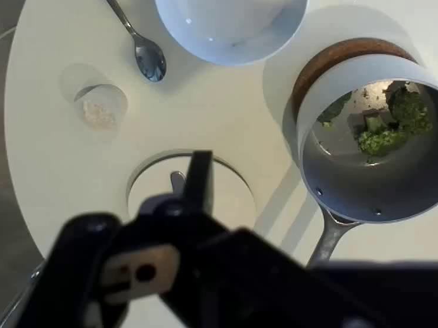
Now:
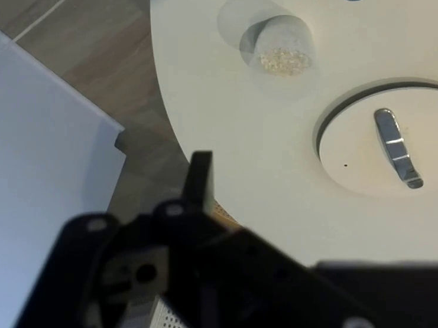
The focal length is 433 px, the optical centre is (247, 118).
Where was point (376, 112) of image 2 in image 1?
[172, 174]
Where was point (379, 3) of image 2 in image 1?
[175, 89]
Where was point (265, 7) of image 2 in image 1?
[95, 76]
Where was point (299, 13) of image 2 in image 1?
[119, 85]
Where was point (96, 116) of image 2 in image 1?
out of view
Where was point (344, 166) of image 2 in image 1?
hidden
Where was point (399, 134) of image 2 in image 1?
hidden
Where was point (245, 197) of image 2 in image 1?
hidden
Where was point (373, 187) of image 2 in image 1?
hidden
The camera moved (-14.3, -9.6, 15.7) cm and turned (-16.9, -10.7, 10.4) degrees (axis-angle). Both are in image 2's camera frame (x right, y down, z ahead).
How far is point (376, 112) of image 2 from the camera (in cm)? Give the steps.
Same point in image 1: (172, 174)
Lens distortion: small
Corrected for the turn = (172, 174) rotated by (16.9, 10.7, -10.4) degrees = (253, 51)
Shift in x = 253 - 376 = -123 px
Pixels from centre = 253 - 247 = 6 px
Depth = (focal length × move right - pixels from centre × move ahead) / shift = (433 × (-14.3) - 6 × 15.7) / (-123) = (-6191.9 - 94.2) / (-123) = -6286.1 / (-123) = 51.1 cm
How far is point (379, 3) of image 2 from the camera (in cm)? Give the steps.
Same point in image 1: (175, 89)
Lens distortion: small
Corrected for the turn = (175, 89) rotated by (16.9, 10.7, -10.4) degrees = (238, -37)
Shift in x = 238 - 379 = -141 px
Pixels from centre = 238 - 247 = -9 px
Depth = (focal length × move right - pixels from centre × move ahead) / shift = (433 × (-14.3) - (-9) × 15.7) / (-141) = (-6191.9 - (-141.3)) / (-141) = -6050.6 / (-141) = 42.9 cm
